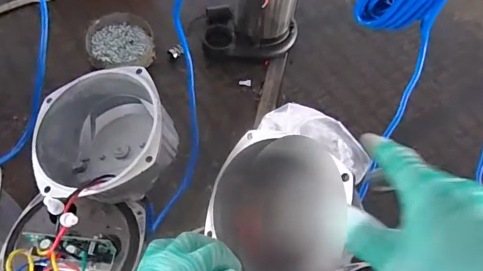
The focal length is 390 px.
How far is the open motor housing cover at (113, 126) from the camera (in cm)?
41.5
